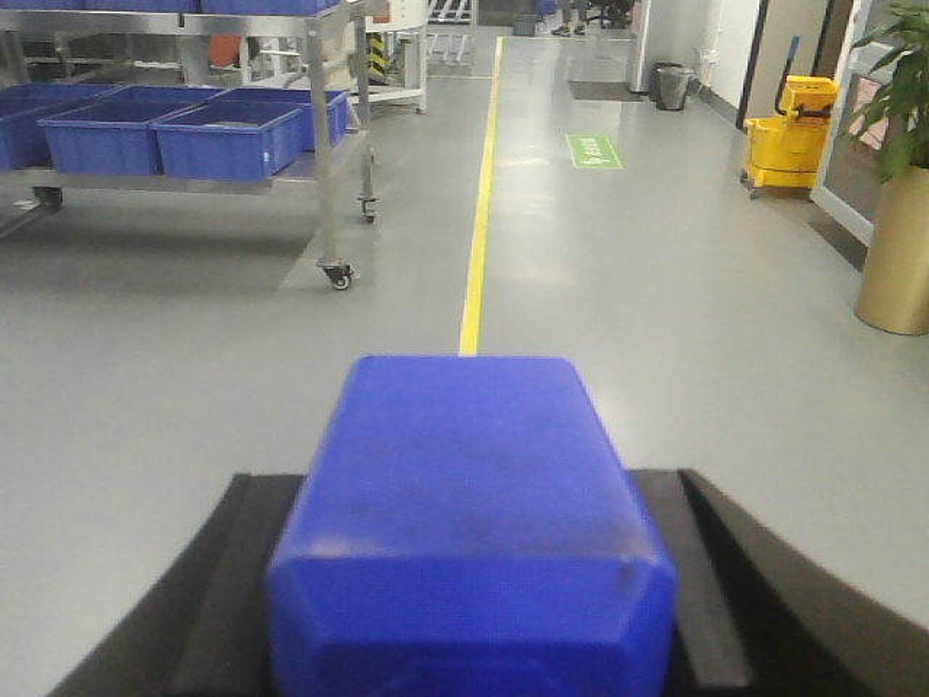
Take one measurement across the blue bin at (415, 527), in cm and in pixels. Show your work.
Real size ≈ 4.0 cm
Edges: (285, 527), (653, 527)
Apparent size = 653 - 285 = 368 px
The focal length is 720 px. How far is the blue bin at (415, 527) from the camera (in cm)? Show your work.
Distance = focal length * real size / apparent size = 720 * 4.0 / 368 = 7.8 cm
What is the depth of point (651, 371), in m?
2.115
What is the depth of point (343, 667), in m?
0.068
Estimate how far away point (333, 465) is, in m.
0.093
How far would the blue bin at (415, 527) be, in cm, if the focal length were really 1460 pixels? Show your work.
Distance = focal length * real size / apparent size = 1460 * 4.0 / 368 = 15.9 cm
